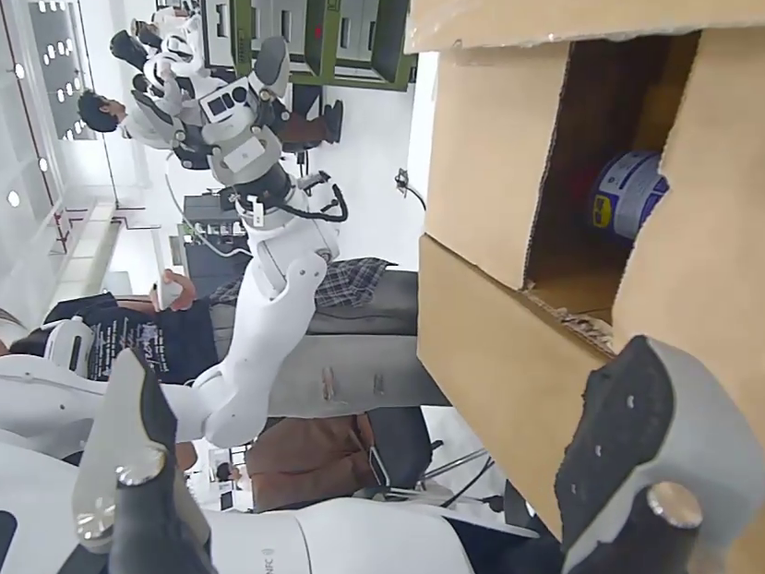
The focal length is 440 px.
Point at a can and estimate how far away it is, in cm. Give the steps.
Pixel: (626, 192)
Endpoints: (600, 229), (653, 152)
Size in pixels = sqrt((653 - 600)^2 + (229 - 152)^2) = 93 px
Real size ≈ 5.5 cm
Depth = focal length * real size / size in pixels = 440 * 5.5 / 93 = 26.0 cm
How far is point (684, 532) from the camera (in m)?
0.063
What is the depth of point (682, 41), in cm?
27.7
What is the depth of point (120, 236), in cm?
653.7
